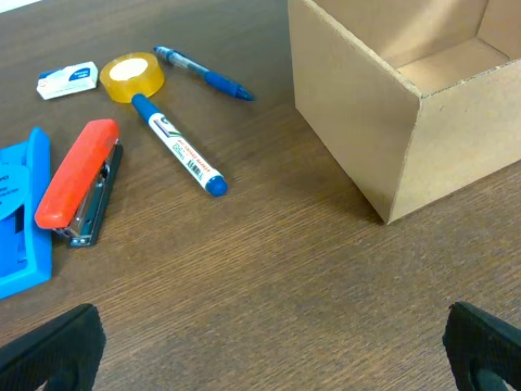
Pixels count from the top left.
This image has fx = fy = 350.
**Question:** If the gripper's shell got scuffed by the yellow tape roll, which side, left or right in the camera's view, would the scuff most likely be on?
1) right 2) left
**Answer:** 2) left

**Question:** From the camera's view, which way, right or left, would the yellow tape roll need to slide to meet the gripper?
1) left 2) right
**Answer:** 2) right

